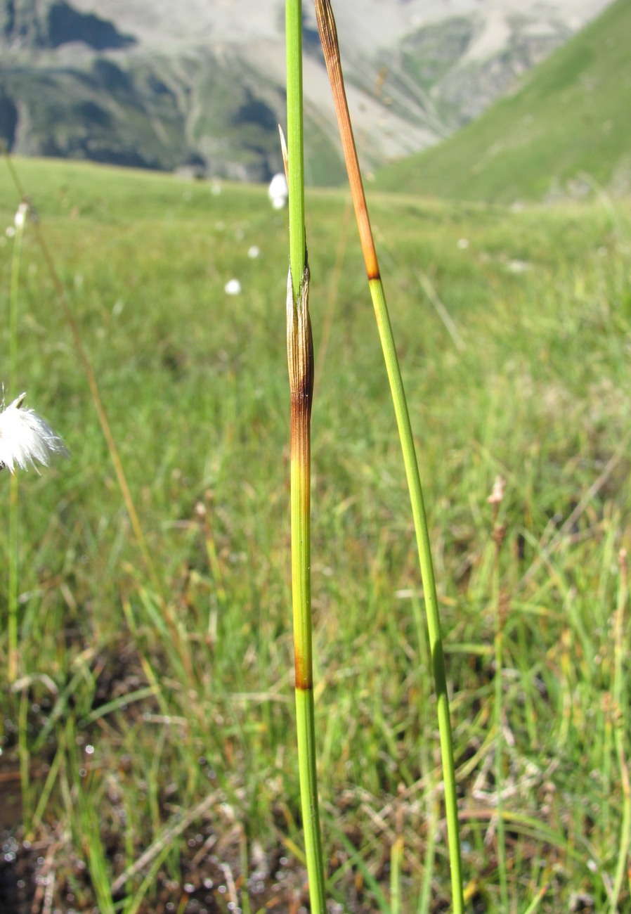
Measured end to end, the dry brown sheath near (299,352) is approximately 2.1 centimeters.
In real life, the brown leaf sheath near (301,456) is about 5.0 centimeters long.
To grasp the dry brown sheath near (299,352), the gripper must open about 0.3 centimeters.
